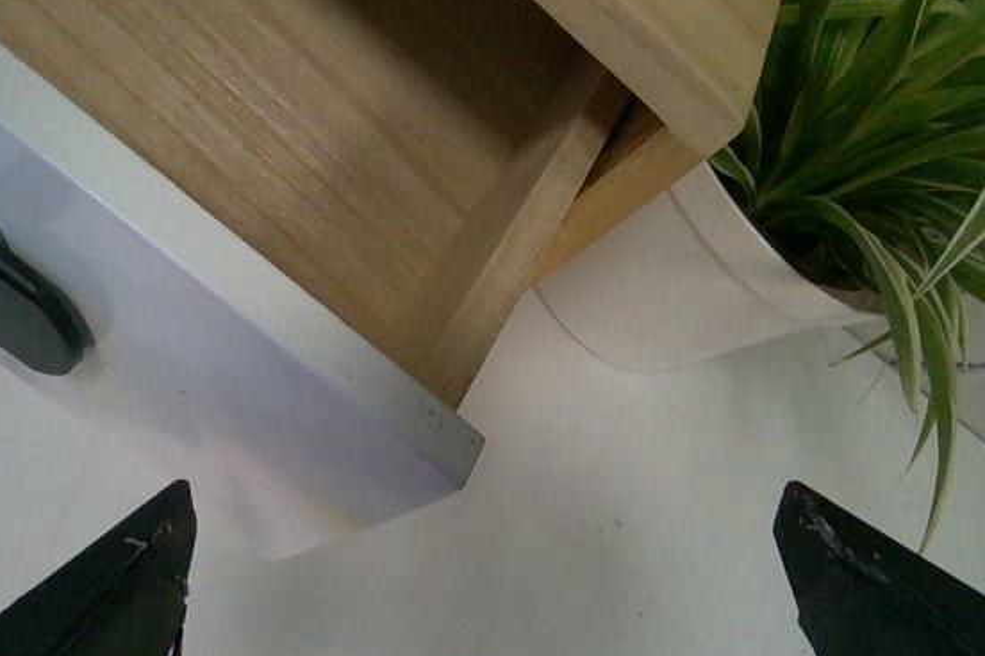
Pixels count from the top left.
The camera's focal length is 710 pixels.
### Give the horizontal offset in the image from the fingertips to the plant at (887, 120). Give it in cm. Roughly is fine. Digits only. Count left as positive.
-18

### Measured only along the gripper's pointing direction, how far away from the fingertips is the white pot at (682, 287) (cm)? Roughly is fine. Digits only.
21

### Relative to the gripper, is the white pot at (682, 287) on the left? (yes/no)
no

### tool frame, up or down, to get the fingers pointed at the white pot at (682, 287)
down

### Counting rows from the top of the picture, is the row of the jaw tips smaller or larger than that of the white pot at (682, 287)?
larger

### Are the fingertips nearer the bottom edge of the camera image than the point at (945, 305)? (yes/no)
yes

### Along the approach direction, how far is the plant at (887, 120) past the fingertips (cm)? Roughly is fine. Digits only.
21

